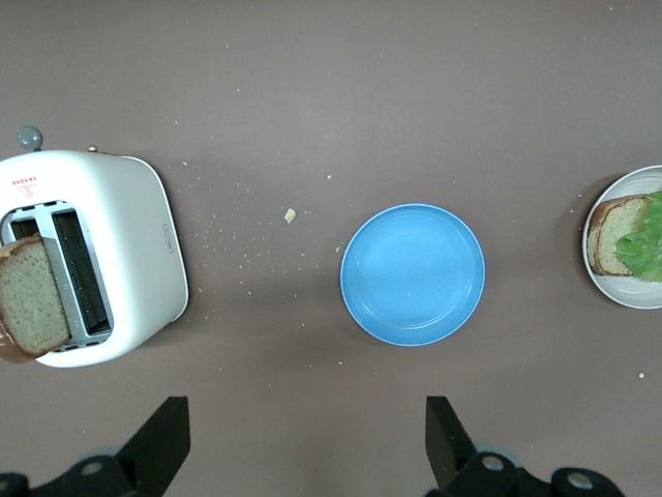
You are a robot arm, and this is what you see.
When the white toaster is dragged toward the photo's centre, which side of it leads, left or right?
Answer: Right.
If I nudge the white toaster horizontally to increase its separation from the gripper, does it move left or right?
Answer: Left.
